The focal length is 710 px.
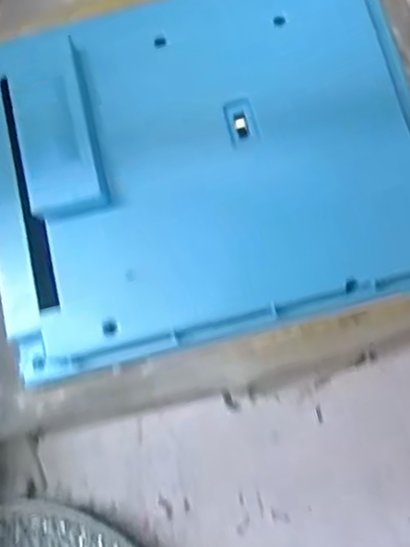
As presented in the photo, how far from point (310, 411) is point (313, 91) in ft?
0.417

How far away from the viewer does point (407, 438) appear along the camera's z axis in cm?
29.0

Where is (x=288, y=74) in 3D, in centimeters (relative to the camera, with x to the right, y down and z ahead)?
(3.0, -7.1, 24.7)

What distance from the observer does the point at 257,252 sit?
242mm

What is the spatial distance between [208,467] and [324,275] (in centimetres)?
9.9

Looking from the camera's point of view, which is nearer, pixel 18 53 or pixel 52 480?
pixel 18 53

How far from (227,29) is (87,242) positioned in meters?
0.093

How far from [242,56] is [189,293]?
0.285 feet

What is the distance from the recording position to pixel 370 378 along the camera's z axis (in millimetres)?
292

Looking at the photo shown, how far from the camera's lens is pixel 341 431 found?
29.2 cm

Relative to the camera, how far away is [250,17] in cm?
25.3

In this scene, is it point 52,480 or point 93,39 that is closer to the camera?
point 93,39

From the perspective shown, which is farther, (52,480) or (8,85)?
(52,480)

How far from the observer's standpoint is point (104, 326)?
0.793 ft

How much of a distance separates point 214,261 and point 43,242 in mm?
59

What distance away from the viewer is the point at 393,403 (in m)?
0.290

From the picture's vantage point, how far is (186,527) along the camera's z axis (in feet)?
0.950

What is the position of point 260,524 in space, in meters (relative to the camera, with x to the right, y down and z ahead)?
(0.021, 0.094, 0.289)

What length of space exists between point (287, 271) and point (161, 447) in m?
0.097

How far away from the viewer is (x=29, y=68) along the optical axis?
253 mm

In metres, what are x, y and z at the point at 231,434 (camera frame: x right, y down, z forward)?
(0.011, 0.062, 0.294)
